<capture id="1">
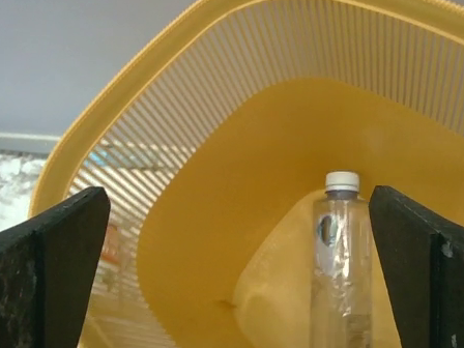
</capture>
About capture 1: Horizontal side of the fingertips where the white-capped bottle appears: right
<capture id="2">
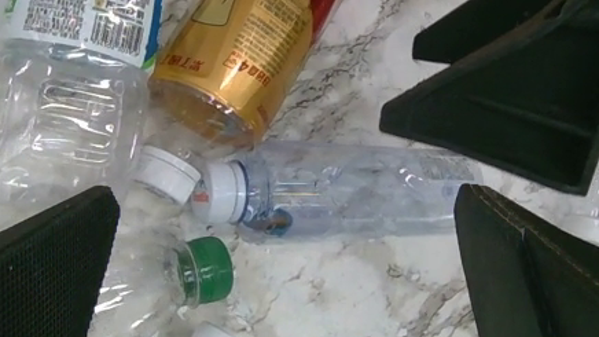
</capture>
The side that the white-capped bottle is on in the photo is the left.
